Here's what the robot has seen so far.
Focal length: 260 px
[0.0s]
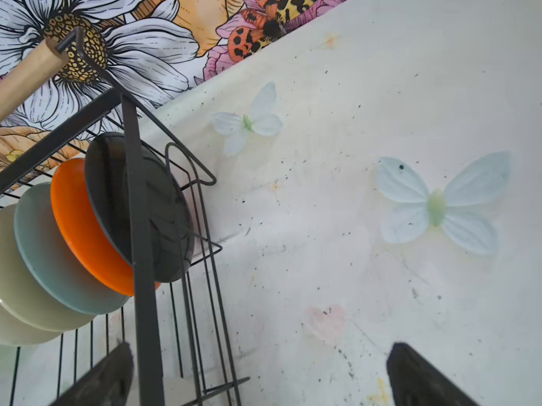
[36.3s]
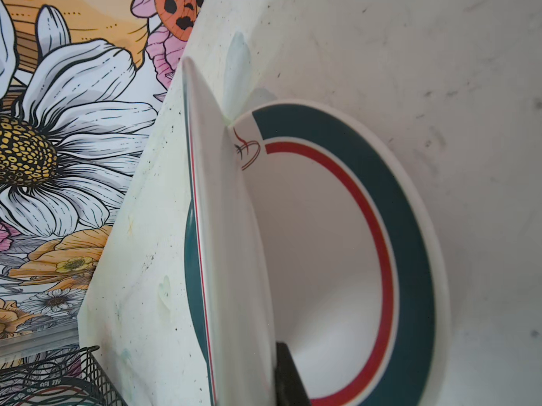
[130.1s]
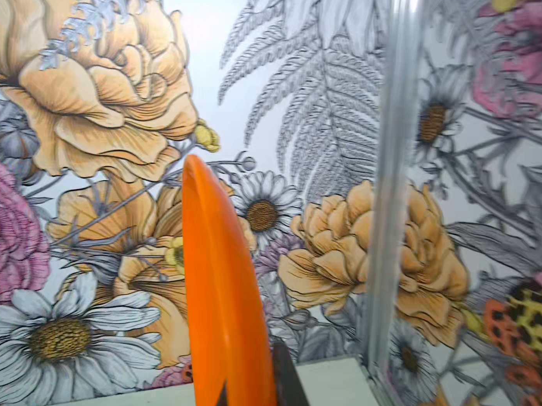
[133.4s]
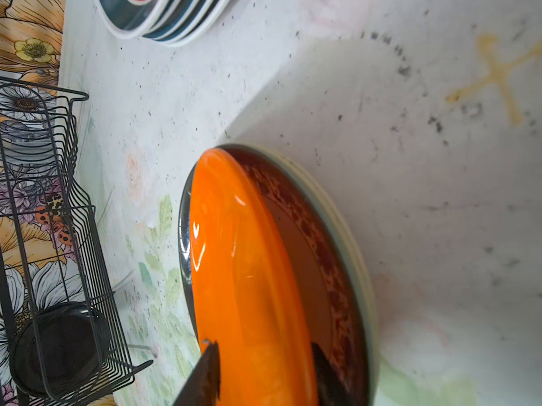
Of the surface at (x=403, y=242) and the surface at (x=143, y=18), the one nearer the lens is the surface at (x=403, y=242).
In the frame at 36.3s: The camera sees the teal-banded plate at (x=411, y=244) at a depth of 10 cm.
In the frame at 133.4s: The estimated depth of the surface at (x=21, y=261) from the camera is 65 cm.
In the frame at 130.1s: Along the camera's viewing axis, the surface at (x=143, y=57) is 34 cm out.
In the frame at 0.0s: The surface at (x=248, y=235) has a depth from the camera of 30 cm.
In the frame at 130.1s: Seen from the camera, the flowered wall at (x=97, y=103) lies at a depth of 35 cm.
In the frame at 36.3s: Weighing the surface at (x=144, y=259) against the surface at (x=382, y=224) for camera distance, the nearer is the surface at (x=382, y=224).
